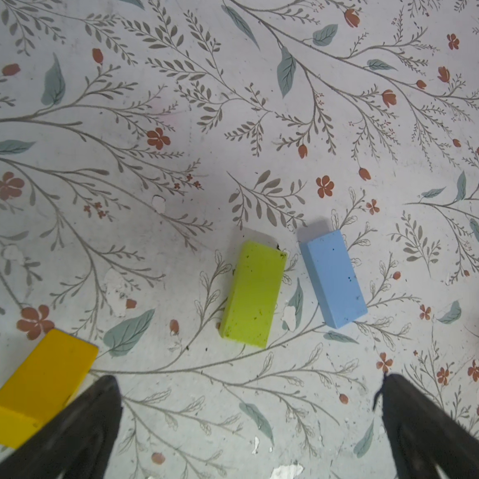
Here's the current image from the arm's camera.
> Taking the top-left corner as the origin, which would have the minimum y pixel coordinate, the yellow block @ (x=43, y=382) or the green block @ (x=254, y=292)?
the green block
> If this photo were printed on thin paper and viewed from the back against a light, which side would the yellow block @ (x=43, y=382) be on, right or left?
right
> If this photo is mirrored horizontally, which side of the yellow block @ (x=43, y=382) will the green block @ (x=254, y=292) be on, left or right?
left
